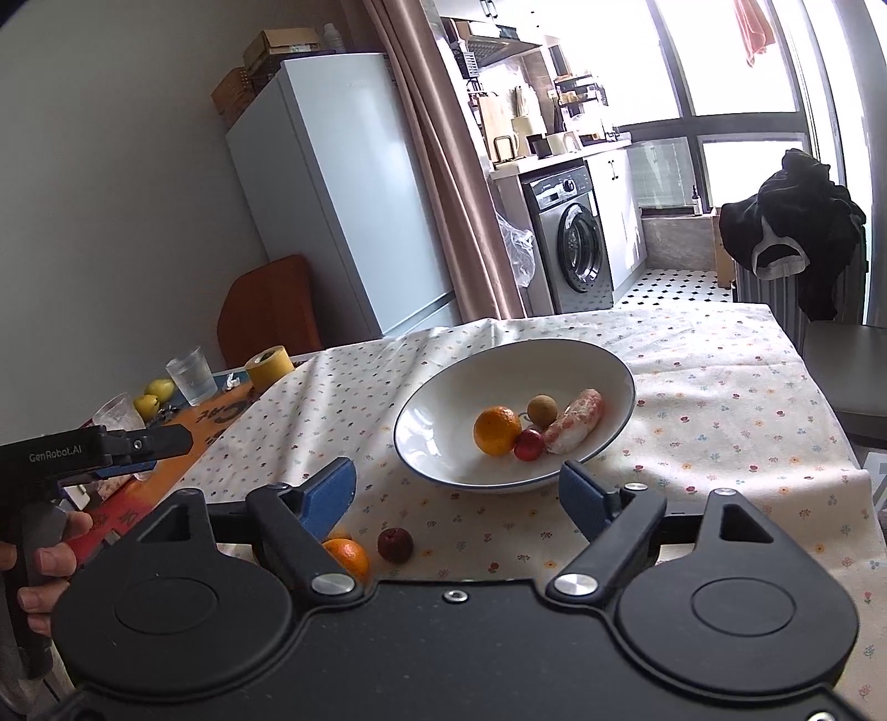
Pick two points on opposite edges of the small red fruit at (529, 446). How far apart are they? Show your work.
Real size: about 2.6 cm
Opposite edges: (524, 461), (536, 430)
Size in the image = sqrt((536 - 524)^2 + (461 - 430)^2) = 33 px
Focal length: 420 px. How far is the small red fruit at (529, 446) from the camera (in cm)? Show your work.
Distance = focal length * real size / size in the image = 420 * 2.6 / 33 = 33.1 cm
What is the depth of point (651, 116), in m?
2.112
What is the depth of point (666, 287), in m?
2.244
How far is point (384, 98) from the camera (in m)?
1.066
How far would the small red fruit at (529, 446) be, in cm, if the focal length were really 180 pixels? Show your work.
Distance = focal length * real size / size in the image = 180 * 2.6 / 33 = 14.2 cm
